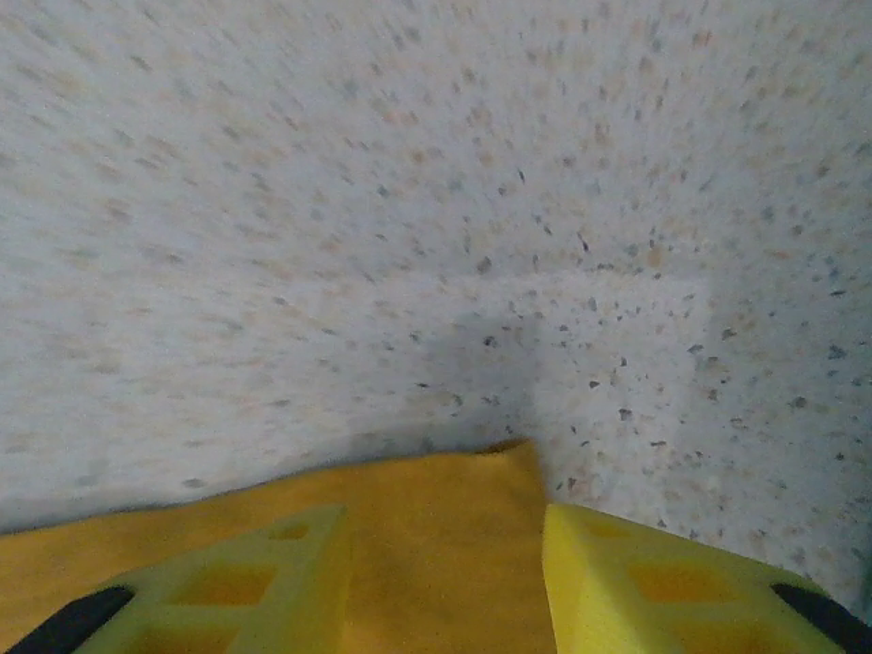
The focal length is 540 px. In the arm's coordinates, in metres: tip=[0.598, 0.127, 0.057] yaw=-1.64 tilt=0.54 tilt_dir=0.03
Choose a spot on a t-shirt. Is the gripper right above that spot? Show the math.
T-shirt: at (409, 484)
Spot straight below the gripper: (454, 488)
Error right in the picture ≈ -0.011 m
Error up in the picture ≈ 0.000 m
Picture right, in the arm's axes = (cos(yaw), sin(yaw)) = (cos(-1.64), sin(-1.64)) = (-0.069, -0.998)
Picture up, in the arm's axes = (-sin(yaw), cos(yaw)) = (0.998, -0.069)
Move = error right × picture right + error up × picture up = -0.011 × (-0.069, -0.998) + 0.000 × (0.998, -0.069) = (0.001, 0.011) m
Target = tip + move = (0.598, 0.127) + (0.001, 0.011) = (0.599, 0.138) m
Length of the move = √(0.001² + 0.011²) = 0.011 m
Lined up (within 0.02 m)? 0.011 < 0.02, so yes
